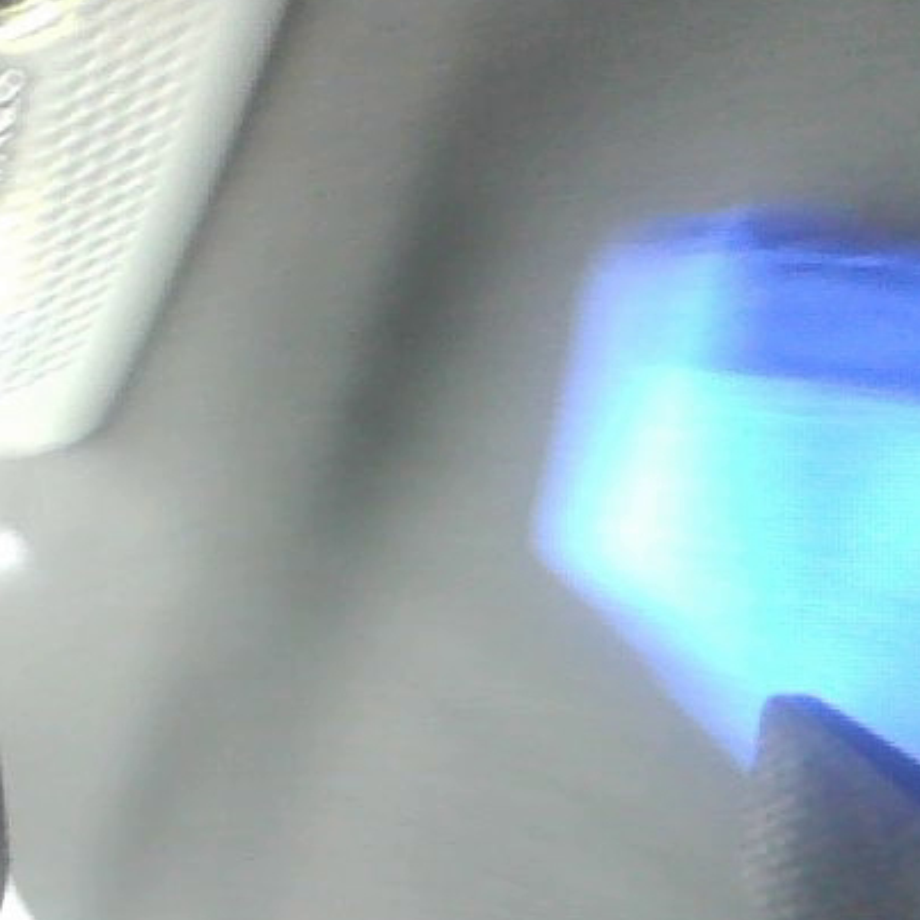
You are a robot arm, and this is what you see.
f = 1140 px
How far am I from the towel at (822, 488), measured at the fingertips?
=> 17.4 cm
